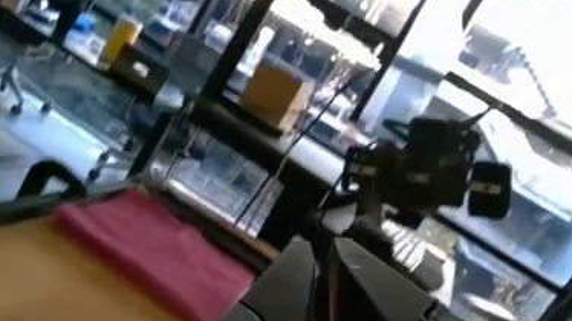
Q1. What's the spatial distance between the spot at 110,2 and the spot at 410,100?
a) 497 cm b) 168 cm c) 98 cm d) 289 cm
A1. d

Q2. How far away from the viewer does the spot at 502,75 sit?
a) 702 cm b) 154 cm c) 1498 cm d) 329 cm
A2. d

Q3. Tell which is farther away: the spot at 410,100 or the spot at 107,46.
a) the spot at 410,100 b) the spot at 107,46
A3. b

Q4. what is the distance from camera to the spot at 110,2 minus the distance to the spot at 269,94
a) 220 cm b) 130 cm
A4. a

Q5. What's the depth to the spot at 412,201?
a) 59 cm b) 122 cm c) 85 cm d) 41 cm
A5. a

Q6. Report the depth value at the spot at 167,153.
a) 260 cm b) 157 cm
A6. a

